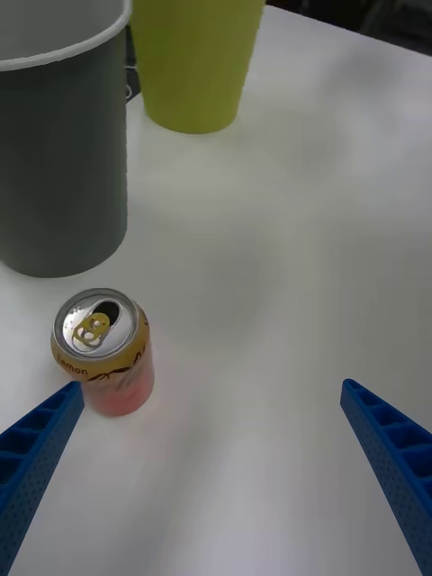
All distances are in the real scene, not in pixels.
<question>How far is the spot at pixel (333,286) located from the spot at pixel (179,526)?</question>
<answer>Approx. 29.7 centimetres</answer>
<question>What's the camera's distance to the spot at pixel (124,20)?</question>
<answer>Approx. 24.7 centimetres</answer>
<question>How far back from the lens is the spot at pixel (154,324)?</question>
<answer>Approx. 37.2 centimetres</answer>
